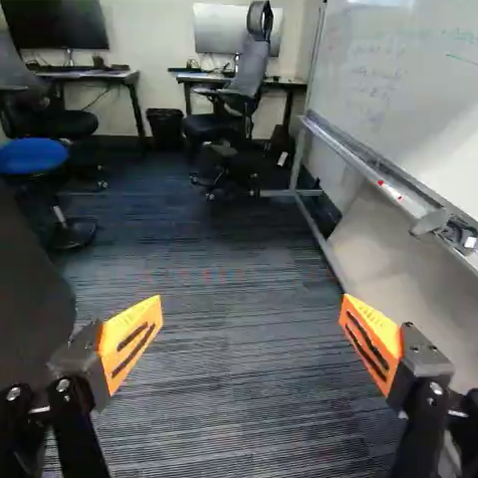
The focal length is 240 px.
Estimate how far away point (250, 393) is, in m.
0.914
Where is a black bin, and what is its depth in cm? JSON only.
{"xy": [164, 121], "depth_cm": 259.1}
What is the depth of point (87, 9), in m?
1.988
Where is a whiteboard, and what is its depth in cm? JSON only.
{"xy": [443, 81], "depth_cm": 64.7}
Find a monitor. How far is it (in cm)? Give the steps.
Pixel: (41, 23)
Opposite edges: (8, 24), (104, 24)
Apparent span = 104 - 8 = 96 px
True span ≈ 80.4 cm
Depth = focal length · true span / apparent span = 240 · 80.4 / 96 = 201.0 cm
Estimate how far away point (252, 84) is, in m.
1.671
